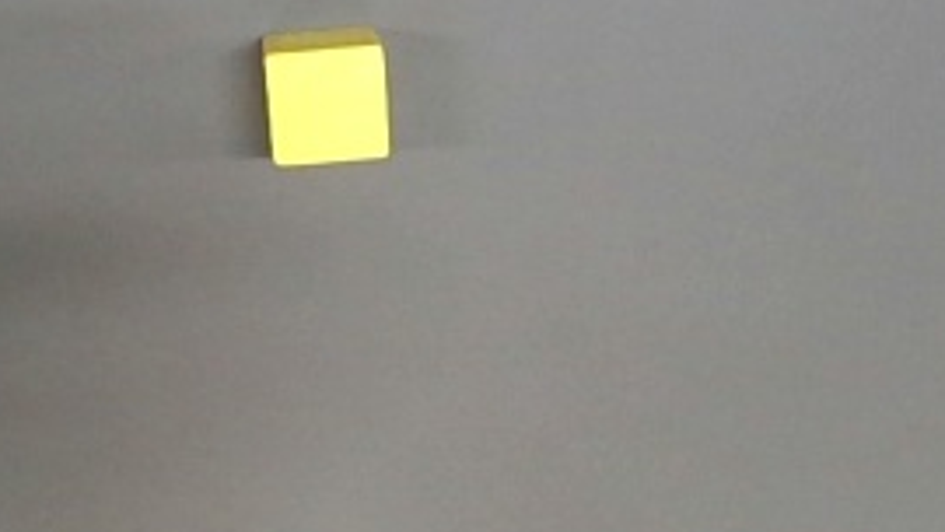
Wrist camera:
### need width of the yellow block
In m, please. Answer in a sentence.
From the image, the width of the yellow block is estimated at 0.050 metres.

